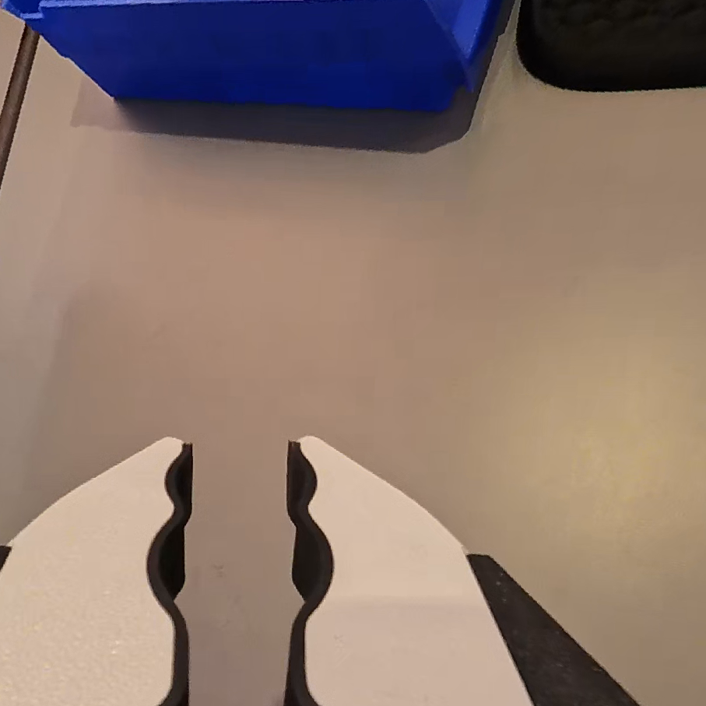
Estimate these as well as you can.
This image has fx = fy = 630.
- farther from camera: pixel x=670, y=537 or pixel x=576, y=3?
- The farther one is pixel x=576, y=3.
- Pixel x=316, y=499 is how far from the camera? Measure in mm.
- Looks like 104 mm.
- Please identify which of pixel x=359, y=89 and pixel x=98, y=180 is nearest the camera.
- pixel x=359, y=89
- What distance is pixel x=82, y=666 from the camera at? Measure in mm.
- Its depth is about 65 mm.
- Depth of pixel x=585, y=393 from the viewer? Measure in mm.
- Looks like 362 mm.
